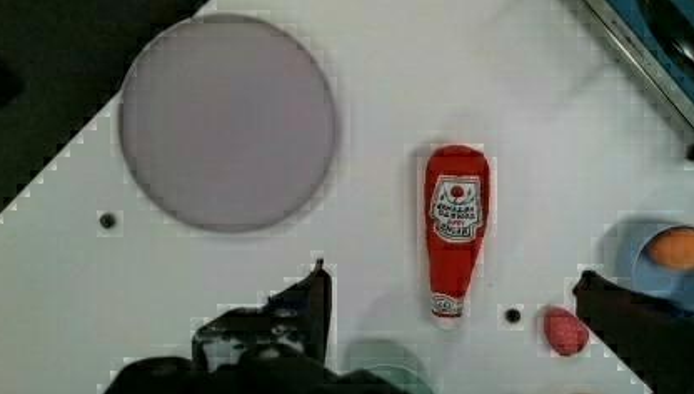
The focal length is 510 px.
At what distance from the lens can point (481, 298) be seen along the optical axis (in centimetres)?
57.8

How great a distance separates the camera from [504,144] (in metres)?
0.580

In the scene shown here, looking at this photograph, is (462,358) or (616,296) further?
(462,358)

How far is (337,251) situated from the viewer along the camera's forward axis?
576 mm

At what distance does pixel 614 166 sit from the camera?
0.582 metres

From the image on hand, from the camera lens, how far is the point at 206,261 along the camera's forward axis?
57.5 centimetres

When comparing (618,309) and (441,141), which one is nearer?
(618,309)

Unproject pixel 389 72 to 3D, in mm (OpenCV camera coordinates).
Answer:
(48, -140, 576)

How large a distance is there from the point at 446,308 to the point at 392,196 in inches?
5.30

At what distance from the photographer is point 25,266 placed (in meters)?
0.574

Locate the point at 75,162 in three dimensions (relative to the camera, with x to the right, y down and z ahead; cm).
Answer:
(-30.1, -3.8, 57.7)

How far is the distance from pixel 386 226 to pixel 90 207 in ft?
1.078

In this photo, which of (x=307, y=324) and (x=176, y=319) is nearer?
(x=307, y=324)

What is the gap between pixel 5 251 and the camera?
1.882 ft

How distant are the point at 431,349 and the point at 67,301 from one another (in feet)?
1.329

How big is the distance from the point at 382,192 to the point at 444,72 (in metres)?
0.152

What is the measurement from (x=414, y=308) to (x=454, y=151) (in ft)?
0.589

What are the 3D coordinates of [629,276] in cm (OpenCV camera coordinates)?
(31.2, 8.8, 56.9)

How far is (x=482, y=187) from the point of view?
1.789 ft

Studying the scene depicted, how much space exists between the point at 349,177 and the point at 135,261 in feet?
0.833

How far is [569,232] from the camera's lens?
58.0cm
